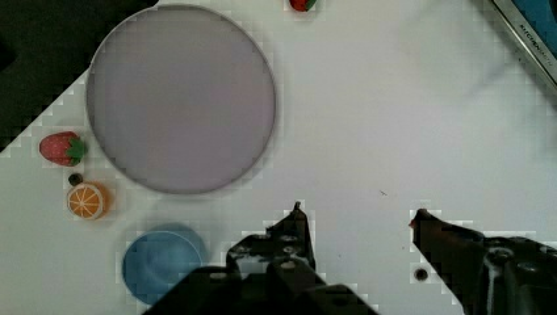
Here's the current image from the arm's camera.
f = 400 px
- Next: point (x=477, y=251) or point (x=327, y=99), which is closer to the camera?
- Of point (x=477, y=251) and point (x=327, y=99), the shallower in depth is point (x=477, y=251).
- Measure how far point (x=447, y=257) and point (x=371, y=127) are from each other.
- The direct distance between point (x=447, y=257) and point (x=371, y=127) works out to 40 cm.
- What's the depth of point (x=499, y=260) in this frame?
- The z-distance from the camera to point (x=499, y=260) is 12 cm.
